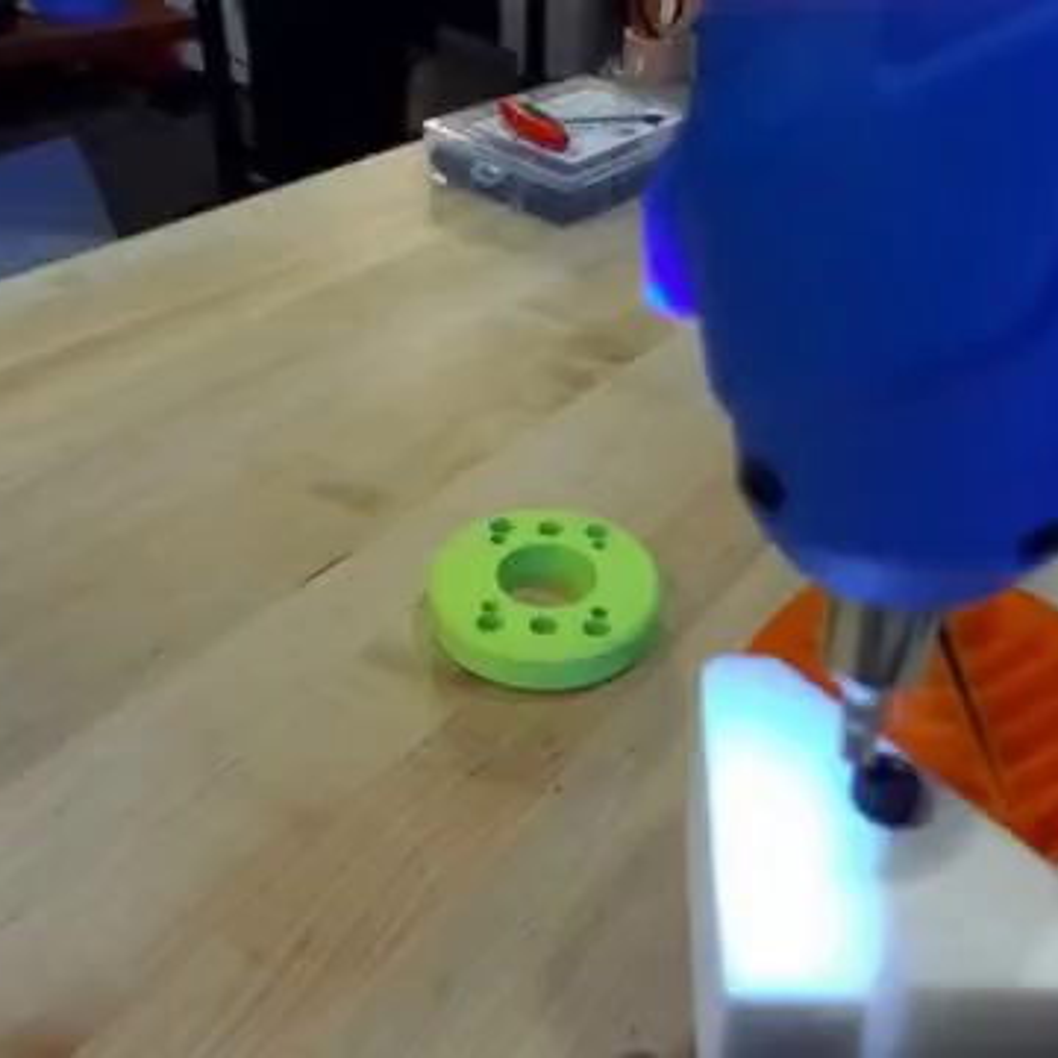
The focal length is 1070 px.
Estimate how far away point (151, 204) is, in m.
2.669
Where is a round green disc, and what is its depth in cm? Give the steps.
Location: (545, 574)
Opposite edges: (427, 599), (659, 599)
Apparent span = 659 - 427 = 232 px
Real span ≈ 8.6 cm
Depth = focal length · real span / apparent span = 1070 · 8.6 / 232 = 39.7 cm
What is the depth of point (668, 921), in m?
0.319
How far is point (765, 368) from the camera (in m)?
0.090
